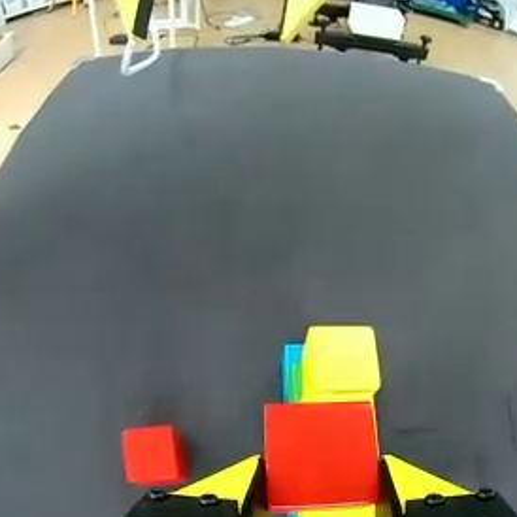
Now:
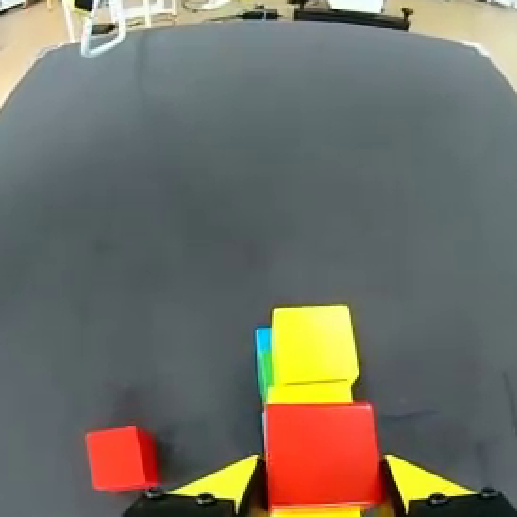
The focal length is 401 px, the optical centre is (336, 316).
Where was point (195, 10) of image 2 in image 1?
[218, 26]
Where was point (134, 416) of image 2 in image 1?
[167, 416]
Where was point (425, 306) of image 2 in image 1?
[436, 330]
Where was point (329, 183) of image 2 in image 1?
[351, 212]
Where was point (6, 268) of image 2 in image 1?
[40, 270]
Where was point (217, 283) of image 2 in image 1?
[247, 299]
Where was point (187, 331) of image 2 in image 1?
[217, 341]
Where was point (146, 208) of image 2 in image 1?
[180, 224]
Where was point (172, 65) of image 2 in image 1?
[204, 86]
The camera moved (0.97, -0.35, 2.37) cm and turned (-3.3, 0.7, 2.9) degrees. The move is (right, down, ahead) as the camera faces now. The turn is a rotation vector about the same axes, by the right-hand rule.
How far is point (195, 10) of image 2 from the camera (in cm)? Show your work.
In image 1: (218, 26)
Lens distortion: too large to triangulate
Depth ≈ 203.5 cm
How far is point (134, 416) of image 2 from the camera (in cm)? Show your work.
In image 1: (167, 416)
Lens distortion: too large to triangulate
Depth ≈ 20.6 cm
